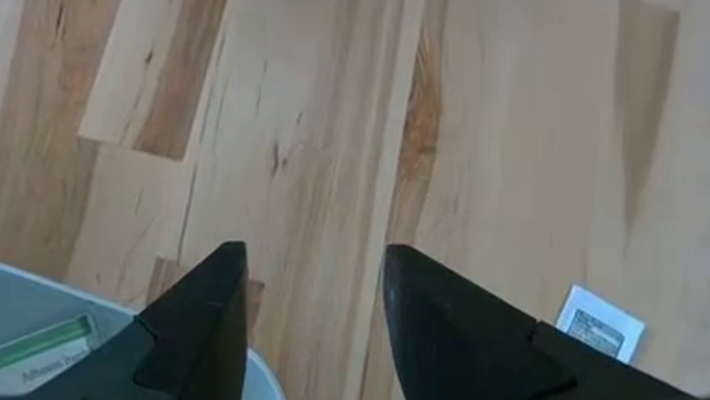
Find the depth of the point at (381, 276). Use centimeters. About 24.7 centimeters.
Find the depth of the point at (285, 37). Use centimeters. About 25.8 centimeters.
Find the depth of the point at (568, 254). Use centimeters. About 26.8 centimeters.
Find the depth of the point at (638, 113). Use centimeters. About 29.1 centimeters.
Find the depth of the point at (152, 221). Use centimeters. About 22.9 centimeters.
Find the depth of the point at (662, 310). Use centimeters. About 27.3 centimeters.
